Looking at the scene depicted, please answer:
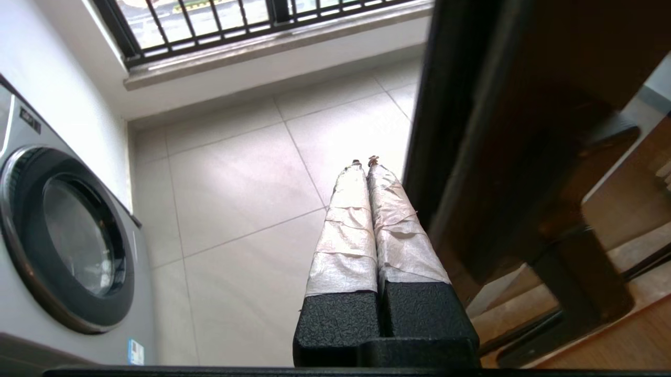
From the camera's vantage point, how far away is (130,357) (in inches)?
39.36
